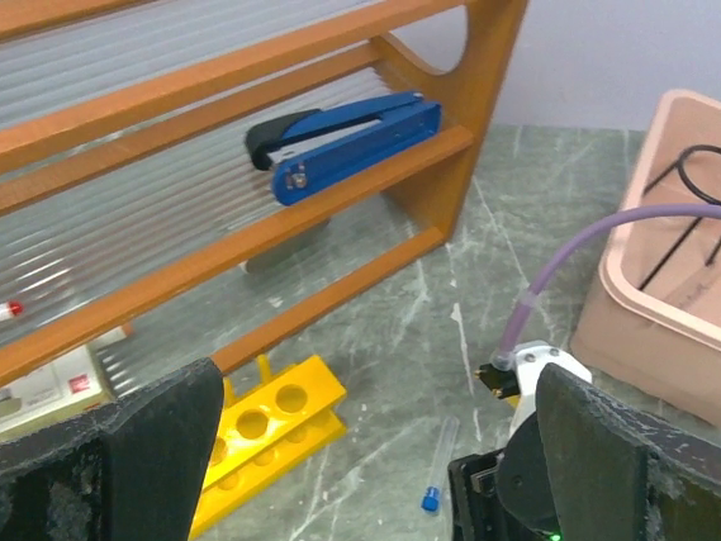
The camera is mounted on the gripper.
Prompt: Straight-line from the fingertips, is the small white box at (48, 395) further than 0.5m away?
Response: no

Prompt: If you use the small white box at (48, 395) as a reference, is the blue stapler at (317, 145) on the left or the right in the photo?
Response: right

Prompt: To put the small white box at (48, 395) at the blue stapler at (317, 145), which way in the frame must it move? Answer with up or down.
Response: up

